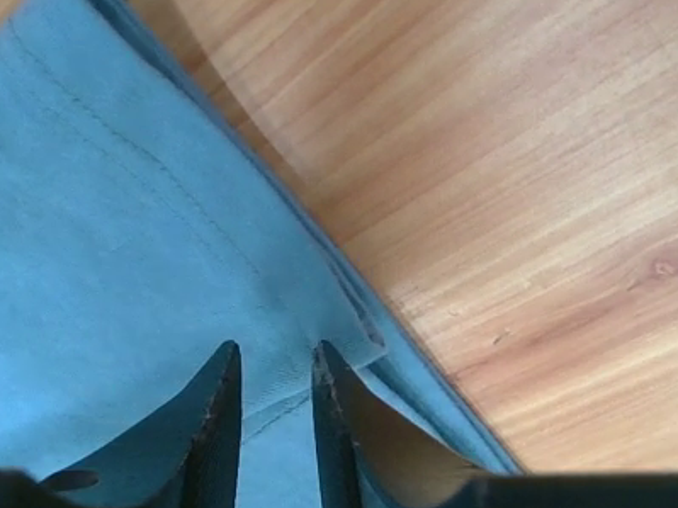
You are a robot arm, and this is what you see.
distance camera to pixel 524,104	139 millimeters
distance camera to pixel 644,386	165 millimeters
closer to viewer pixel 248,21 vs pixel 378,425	pixel 378,425
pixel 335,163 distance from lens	148 millimeters
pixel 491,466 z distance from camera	176 millimeters
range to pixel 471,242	153 millimeters
